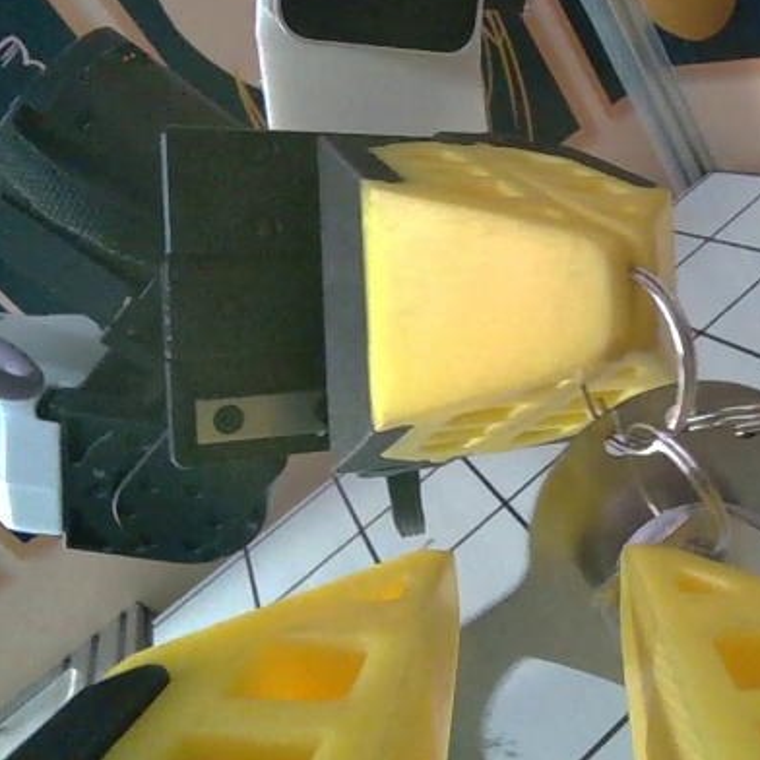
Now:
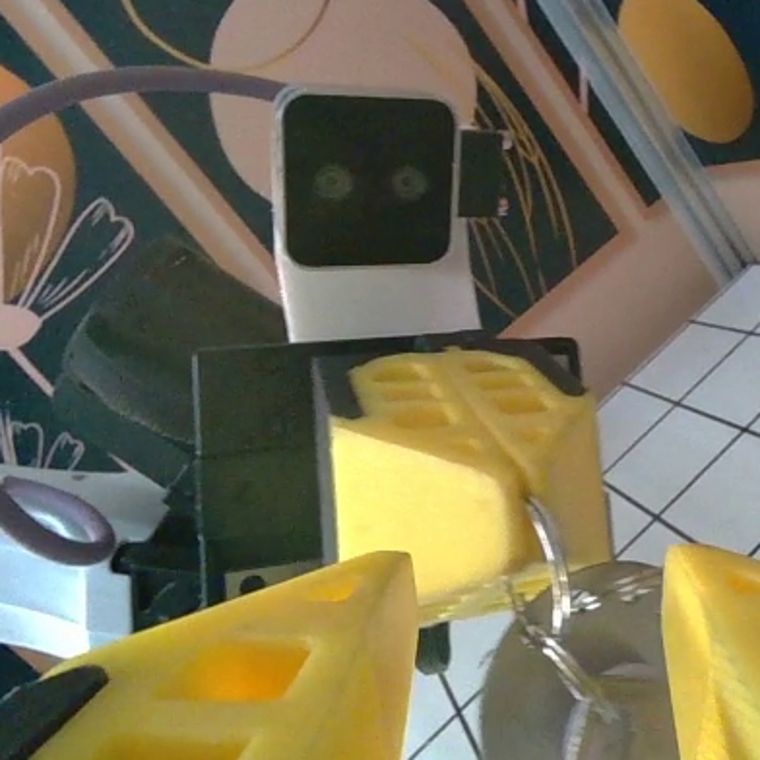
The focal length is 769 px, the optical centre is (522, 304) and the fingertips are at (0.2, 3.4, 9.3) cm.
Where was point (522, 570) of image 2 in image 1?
[620, 359]
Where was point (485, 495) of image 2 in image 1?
[578, 263]
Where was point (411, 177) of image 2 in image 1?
out of view
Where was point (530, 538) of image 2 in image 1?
[637, 315]
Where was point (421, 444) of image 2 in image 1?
[489, 208]
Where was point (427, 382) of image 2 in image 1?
[466, 165]
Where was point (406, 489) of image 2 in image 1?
[468, 260]
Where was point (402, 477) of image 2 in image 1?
[463, 246]
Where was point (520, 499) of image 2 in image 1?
[625, 268]
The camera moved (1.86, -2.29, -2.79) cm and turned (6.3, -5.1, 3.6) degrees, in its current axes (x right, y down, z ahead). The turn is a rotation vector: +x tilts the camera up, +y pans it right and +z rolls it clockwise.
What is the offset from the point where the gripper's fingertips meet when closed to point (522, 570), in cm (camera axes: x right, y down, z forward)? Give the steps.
Match in image 1: (620, 359)
Lens distortion: small
Without the rotation = (620, 359) rotated by (-6.3, 5.1, -3.6) degrees = (699, 438)
Disparity in x = 699 - 522 = 177 px
Pixels from centre = 699 - 522 = 177 px
Depth = (focal length * move right - pixels from centre * move ahead) / disparity = (769 * 1.86 - 177 * (-2.79)) / 177 = (1430.34 - (-493.83)) / 177 = 1924.17 / 177 = 10.9 cm
Right of the camera = (x - centre x) * depth / focal length = (522 - 522) * 10.9 / 769 = 0.0 cm
Down from the camera = (y - centre y) * depth / focal length = (570 - 304) * 10.9 / 769 = 3.8 cm
Offset = (right, down, depth) - fingertips = (0.0, 3.8, 10.9) - (0.2, 3.4, 9.3) = (-0.2, 0.4, 1.6) cm
Between the fingers? maybe
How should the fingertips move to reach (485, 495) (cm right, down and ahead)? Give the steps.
Match in image 1: (578, 263)
Lens distortion: small
Without the rotation = (578, 263) rotated by (-6.3, 5.1, -3.6) degrees = (647, 342)
Disparity in x = 647 - 485 = 162 px
Pixels from centre = 647 - 522 = 125 px
Depth = (focal length * move right - pixels from centre * move ahead) / disparity = (769 * 1.86 - 125 * (-2.79)) / 162 = (1430.34 - (-348.75)) / 162 = 1779.09 / 162 = 11.0 cm
Right of the camera = (x - centre x) * depth / focal length = (485 - 522) * 11.0 / 769 = -0.5 cm
Down from the camera = (y - centre y) * depth / focal length = (495 - 304) * 11.0 / 769 = 2.7 cm
Offset = (right, down, depth) - fingertips = (-0.5, 2.7, 11.0) - (0.2, 3.4, 9.3) = (-0.7, -0.7, 1.7) cm
Between the fingers? no
